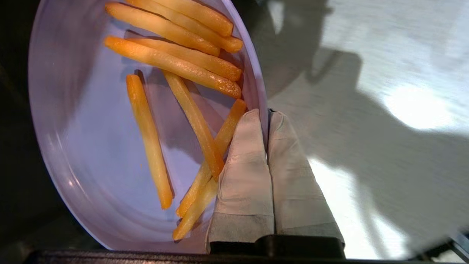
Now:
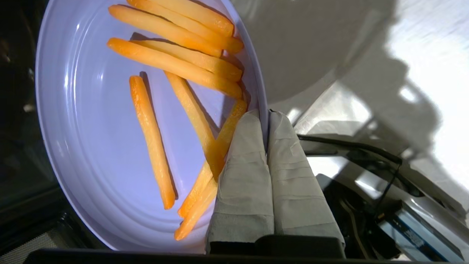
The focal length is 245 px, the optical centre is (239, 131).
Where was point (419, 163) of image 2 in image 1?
out of view
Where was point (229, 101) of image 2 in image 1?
moved
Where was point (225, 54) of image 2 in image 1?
moved
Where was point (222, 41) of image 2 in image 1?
moved
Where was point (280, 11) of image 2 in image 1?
out of view
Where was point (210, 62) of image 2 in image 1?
moved
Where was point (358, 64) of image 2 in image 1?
out of view
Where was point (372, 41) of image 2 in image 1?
out of view
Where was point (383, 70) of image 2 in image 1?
out of view
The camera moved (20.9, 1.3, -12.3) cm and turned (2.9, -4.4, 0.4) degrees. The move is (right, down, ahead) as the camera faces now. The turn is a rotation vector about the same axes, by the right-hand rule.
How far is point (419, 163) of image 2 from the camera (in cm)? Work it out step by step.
Match in image 1: out of view, so can't triangulate
Estimated depth ≈ 20.9 cm
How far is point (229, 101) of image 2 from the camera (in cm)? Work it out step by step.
Match in image 1: it moved, so can't triangulate
Estimated depth ≈ 14.3 cm
